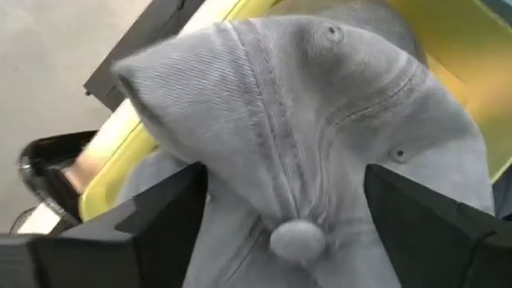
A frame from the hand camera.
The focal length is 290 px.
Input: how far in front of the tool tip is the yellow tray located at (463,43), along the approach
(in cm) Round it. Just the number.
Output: 12
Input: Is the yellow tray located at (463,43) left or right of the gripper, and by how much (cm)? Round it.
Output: 13 right
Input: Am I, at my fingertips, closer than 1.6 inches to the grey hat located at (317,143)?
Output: yes
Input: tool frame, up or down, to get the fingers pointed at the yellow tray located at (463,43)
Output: up
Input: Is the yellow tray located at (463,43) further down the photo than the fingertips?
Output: no
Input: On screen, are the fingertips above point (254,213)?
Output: yes
